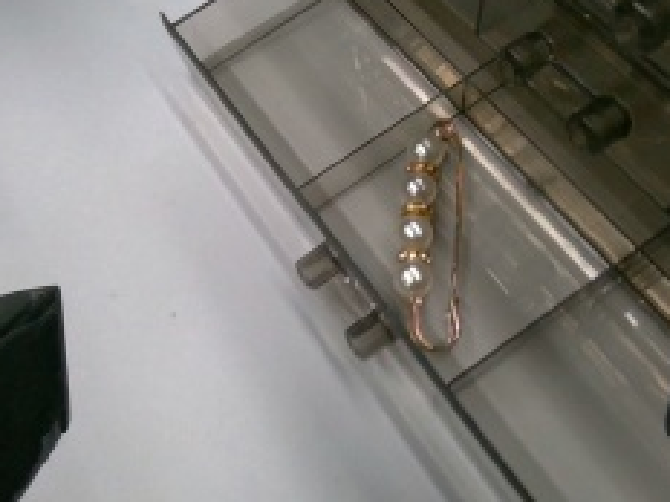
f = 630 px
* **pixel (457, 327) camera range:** 184 mm.
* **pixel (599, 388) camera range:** 174 mm.
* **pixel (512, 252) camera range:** 192 mm.
